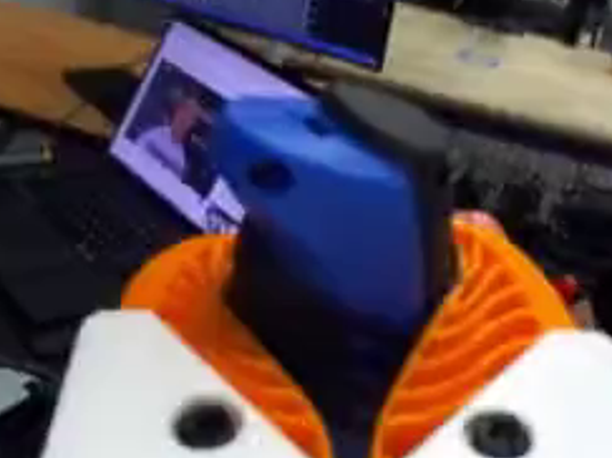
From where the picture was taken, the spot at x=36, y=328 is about 0.87 m away.
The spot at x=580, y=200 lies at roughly 2.77 m from the camera.
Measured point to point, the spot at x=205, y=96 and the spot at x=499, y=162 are 2.09 m apart.
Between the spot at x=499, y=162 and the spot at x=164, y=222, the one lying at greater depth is the spot at x=499, y=162.
